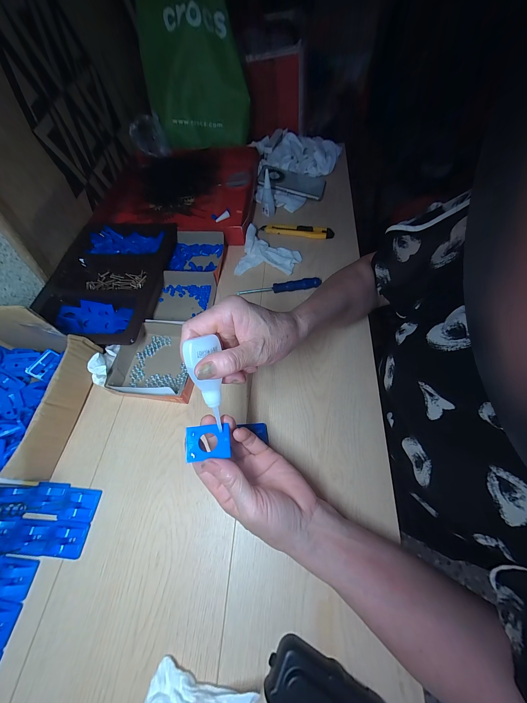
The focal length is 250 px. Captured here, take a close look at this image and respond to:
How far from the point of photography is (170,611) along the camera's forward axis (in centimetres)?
26.8

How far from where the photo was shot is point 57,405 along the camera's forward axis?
33.0 centimetres

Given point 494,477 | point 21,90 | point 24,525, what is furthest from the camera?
point 21,90

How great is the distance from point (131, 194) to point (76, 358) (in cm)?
50.3

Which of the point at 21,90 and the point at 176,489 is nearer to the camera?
the point at 176,489

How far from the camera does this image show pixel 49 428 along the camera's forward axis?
1.057 ft

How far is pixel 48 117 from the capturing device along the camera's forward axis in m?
0.447

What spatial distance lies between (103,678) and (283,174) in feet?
3.002

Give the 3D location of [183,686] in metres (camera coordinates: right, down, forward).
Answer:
(-0.075, 0.311, 0.231)

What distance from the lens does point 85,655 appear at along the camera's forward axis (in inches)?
10.01

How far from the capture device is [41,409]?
0.311 m

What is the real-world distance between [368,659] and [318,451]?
7.72 inches

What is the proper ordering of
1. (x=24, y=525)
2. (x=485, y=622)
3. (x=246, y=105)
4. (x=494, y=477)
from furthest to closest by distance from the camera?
(x=246, y=105) → (x=24, y=525) → (x=485, y=622) → (x=494, y=477)

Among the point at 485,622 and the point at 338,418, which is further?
the point at 338,418

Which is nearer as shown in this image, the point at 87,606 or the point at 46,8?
the point at 87,606

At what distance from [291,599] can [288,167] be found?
0.867 m

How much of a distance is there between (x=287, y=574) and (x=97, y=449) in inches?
11.53

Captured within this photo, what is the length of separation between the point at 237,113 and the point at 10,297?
2.595 ft

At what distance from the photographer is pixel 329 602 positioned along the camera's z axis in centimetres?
27.1

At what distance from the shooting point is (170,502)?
0.316 metres

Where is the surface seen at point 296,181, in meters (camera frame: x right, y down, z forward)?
(0.086, -0.448, 0.656)

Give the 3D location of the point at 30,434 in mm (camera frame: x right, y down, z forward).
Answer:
(-283, 101, 302)

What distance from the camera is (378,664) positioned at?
0.812 ft
